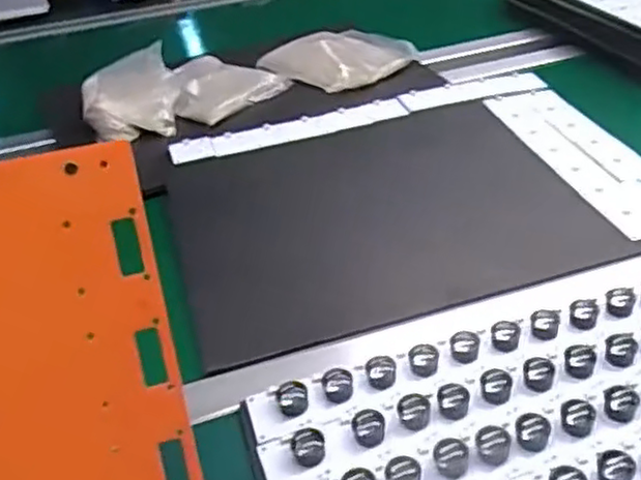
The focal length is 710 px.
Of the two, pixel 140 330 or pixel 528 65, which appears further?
pixel 528 65

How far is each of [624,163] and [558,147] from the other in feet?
0.24

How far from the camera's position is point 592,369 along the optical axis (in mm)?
505

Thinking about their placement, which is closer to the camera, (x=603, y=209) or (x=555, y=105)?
(x=603, y=209)

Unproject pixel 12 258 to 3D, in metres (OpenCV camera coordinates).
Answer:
(-0.161, 0.009, 0.382)

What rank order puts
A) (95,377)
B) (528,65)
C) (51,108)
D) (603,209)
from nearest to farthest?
1. (95,377)
2. (603,209)
3. (528,65)
4. (51,108)

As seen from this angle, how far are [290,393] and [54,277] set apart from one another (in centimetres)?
19.4

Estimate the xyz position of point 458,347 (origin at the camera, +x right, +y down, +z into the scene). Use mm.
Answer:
(104, 81, 532)

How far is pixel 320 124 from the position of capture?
85.2cm

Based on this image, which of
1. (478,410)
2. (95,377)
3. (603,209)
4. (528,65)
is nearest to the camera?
(95,377)

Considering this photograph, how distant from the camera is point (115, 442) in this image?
1.245ft

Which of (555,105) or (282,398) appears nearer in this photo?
(282,398)

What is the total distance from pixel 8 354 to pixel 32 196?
83mm

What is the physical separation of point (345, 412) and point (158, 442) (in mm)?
158

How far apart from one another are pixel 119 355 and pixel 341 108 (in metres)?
0.56

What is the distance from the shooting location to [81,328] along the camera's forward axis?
38.0 centimetres

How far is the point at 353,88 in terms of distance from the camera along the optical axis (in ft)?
3.00

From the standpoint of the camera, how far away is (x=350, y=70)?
93.6cm

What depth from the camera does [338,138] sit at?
2.717ft

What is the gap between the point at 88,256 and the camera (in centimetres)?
38.4

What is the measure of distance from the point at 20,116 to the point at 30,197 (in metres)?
1.21

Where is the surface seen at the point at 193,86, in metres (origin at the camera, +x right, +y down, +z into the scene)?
(-0.166, -0.201, 0.941)

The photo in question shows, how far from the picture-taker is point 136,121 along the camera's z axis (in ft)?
2.82
